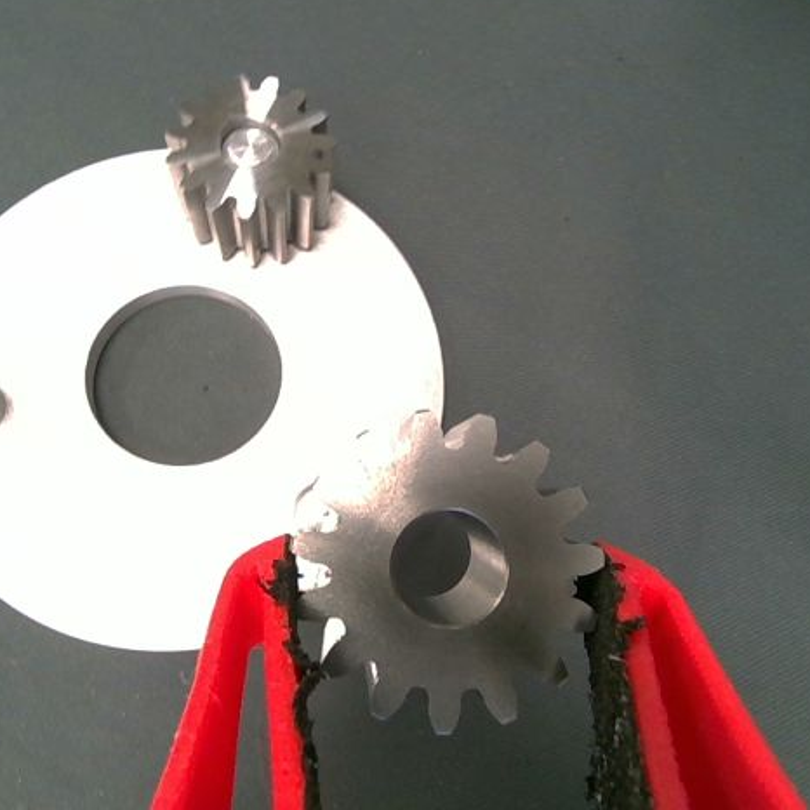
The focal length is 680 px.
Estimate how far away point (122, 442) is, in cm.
17.5
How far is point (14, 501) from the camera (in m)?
0.162
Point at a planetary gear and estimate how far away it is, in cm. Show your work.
Position in the image: (459, 637)
Edge pixels: (396, 437), (507, 720)
Apparent size = √((507 − 396)² + (720 − 437)²) = 304 px
Physical size ≈ 3.7 cm
Distance from the camera = focal length × physical size ÷ apparent size = 680 × 3.7 ÷ 304 = 8.3 cm
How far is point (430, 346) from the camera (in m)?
0.185
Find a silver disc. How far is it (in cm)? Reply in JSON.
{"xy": [112, 544], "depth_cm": 16.2}
